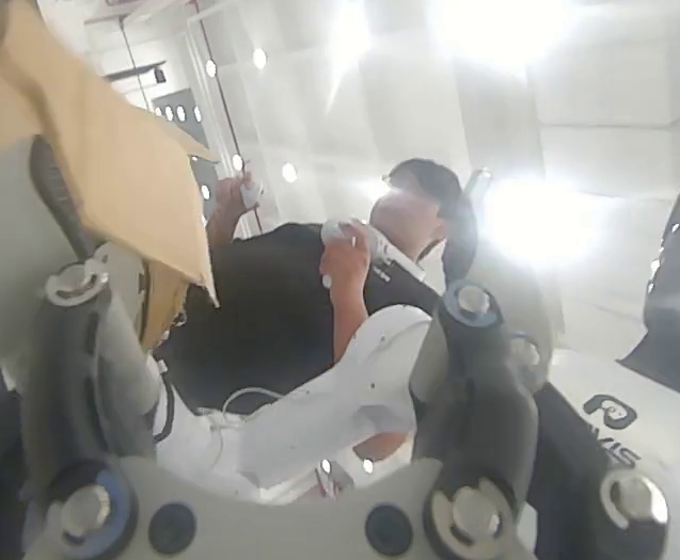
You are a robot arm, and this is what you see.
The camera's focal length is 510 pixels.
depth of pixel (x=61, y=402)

75 millimeters

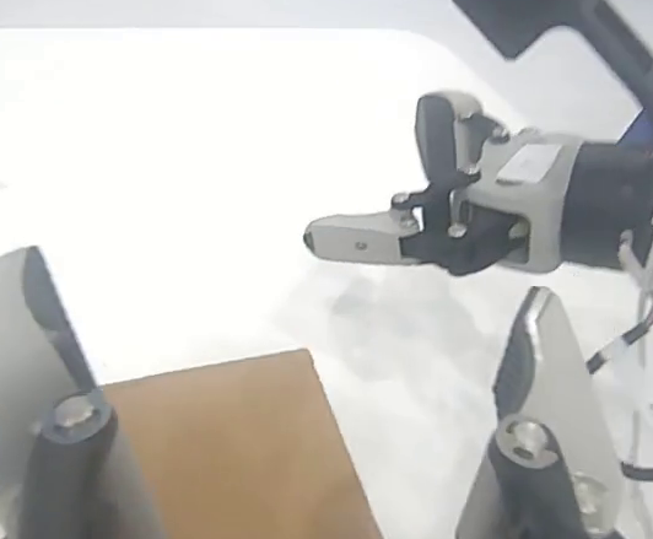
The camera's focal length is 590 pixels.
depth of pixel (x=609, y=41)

207 millimeters

